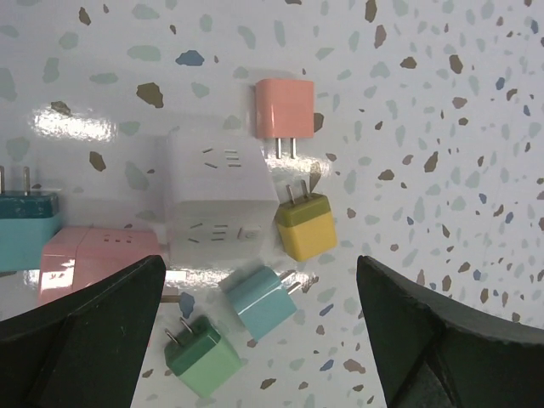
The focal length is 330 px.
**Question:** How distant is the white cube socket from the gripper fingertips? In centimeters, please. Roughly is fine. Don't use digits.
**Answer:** Five centimetres.

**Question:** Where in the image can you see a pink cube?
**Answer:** x=94, y=259

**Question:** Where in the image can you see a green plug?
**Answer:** x=202, y=358

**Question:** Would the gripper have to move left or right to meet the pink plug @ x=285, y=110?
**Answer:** Right.

